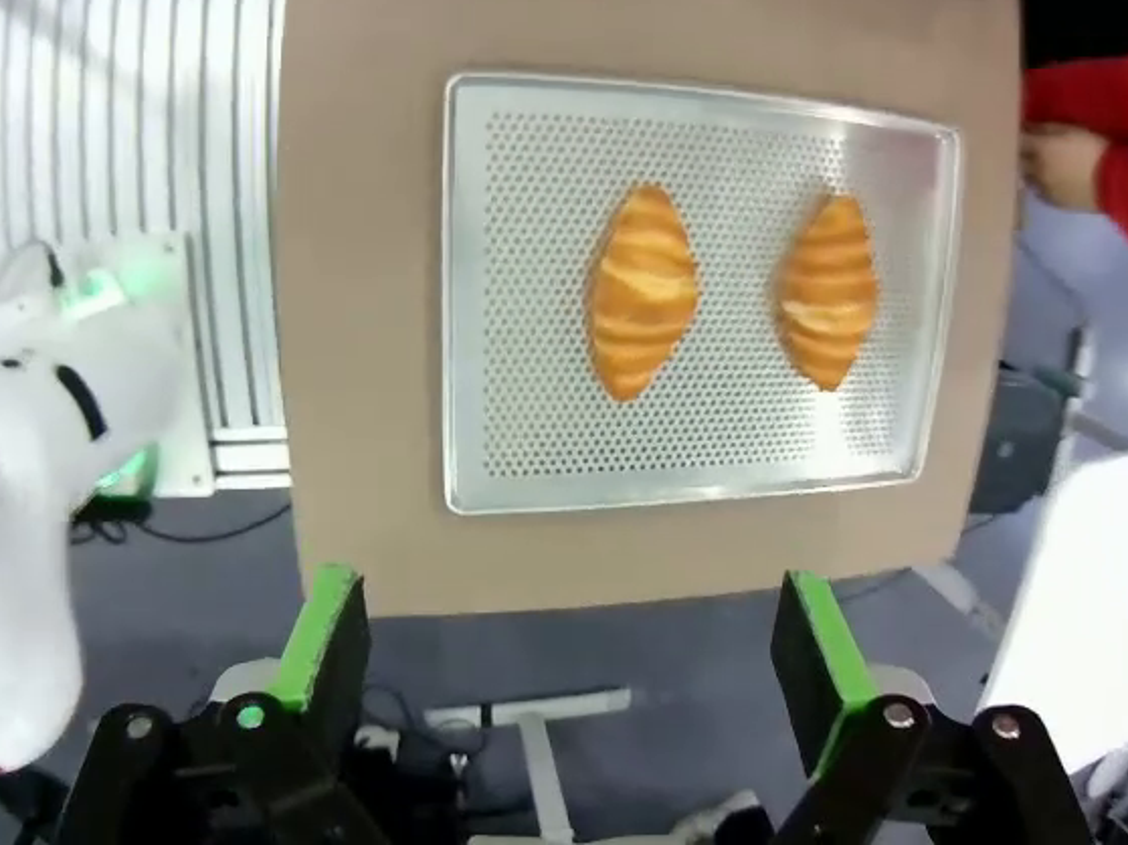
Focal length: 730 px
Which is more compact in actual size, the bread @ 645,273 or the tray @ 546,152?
bread
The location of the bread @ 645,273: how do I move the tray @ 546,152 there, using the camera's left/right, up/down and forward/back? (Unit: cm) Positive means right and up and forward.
6.4, -8.4, -1.1
